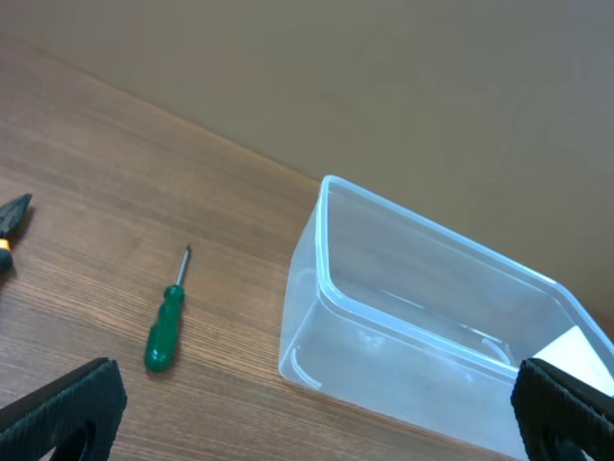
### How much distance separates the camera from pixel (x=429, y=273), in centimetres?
42.2 centimetres.

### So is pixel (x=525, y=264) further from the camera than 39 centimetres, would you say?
Yes.

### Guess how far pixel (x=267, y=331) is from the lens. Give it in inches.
13.3 inches.

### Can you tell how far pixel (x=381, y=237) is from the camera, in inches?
15.8 inches.

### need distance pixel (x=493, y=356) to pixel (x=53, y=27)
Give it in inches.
26.5 inches.

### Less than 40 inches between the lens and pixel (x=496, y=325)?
Yes.

